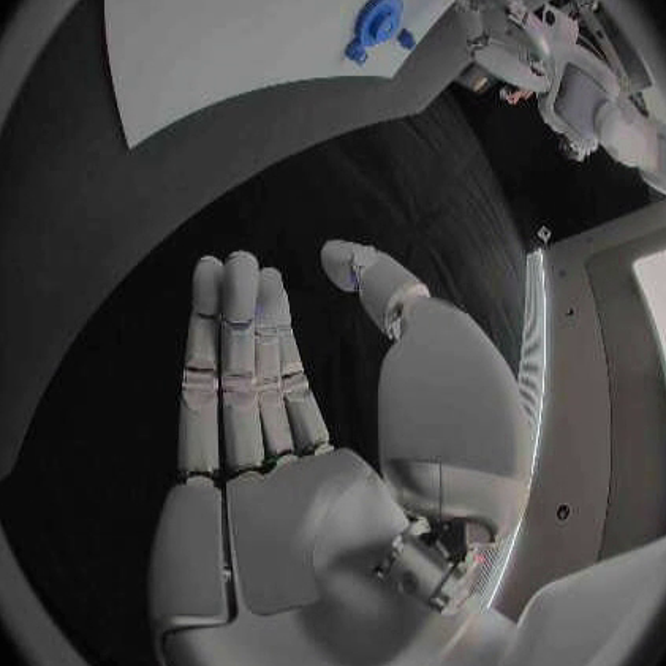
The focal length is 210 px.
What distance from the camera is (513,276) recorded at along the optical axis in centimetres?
157.8

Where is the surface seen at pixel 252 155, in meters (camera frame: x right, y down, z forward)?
(-0.108, -0.189, 0.236)

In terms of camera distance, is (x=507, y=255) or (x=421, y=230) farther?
(x=507, y=255)

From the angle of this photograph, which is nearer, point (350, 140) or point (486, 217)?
point (350, 140)

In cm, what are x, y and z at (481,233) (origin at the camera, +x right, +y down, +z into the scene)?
(112.4, -60.0, 131.2)

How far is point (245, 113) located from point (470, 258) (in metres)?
1.372

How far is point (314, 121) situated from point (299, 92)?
0.085m

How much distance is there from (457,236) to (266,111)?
4.146ft

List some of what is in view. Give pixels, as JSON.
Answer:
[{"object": "board", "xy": [230, 30]}]

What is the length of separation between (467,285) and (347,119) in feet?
3.424

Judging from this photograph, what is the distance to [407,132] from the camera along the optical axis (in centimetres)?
105.6

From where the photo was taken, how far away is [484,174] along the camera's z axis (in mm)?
1698

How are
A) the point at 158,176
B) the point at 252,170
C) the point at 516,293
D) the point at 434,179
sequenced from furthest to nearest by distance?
the point at 516,293, the point at 434,179, the point at 252,170, the point at 158,176

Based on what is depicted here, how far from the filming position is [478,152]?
1.760 meters

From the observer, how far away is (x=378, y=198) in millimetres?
815

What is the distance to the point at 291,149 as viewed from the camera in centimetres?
29.8

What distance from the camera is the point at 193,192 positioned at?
200mm

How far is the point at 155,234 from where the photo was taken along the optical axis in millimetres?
193
